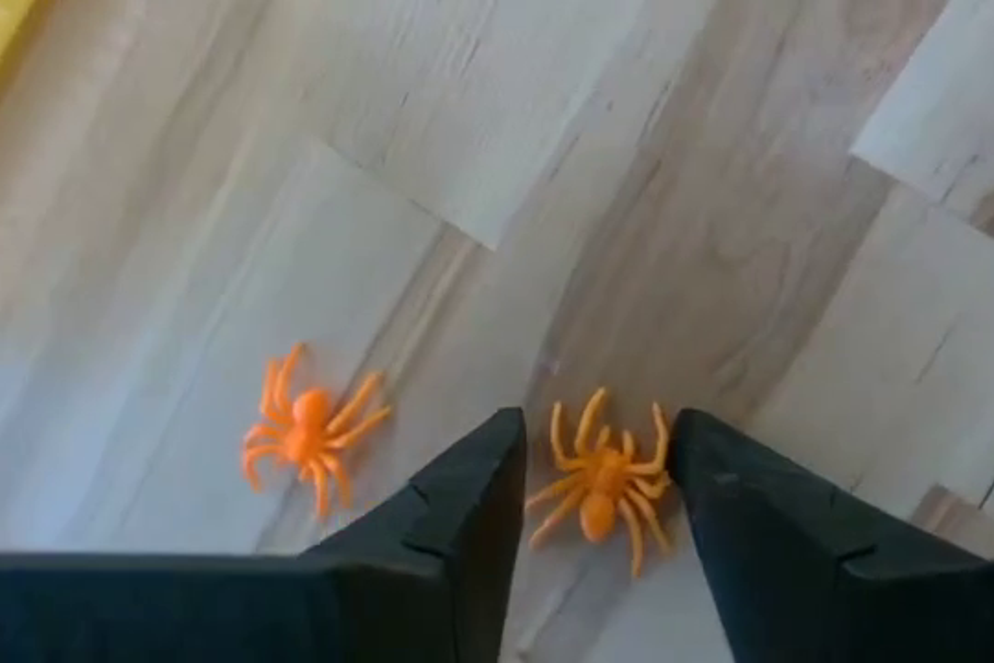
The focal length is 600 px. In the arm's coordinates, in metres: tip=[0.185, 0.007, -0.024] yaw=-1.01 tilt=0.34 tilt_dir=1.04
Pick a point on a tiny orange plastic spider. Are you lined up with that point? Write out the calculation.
Tiny orange plastic spider: at (601, 487)
Going straight down, the gripper lands at: (614, 440)
Gap right in the image ≈ -0.001 m
Gap up in the image ≈ -0.005 m
Image right, in the arm's axes = (cos(yaw), sin(yaw)) = (cos(-1.01), sin(-1.01)) = (0.532, -0.847)
Image up, in the arm's axes = (-sin(yaw), cos(yaw)) = (0.847, 0.532)
Move = gap right * image right + gap up * image up = -0.001 * (0.532, -0.847) + (-0.005) * (0.847, 0.532) = (-0.005, -0.002) m
Goal = tip + move = (0.185, 0.007) + (-0.005, -0.002) = (0.180, 0.005) m
Distance to move = sqrt((-0.005)^2 + (-0.002)^2) = 0.005 m
Lined up (within 0.02 m)? 0.005 < 0.02, so yes
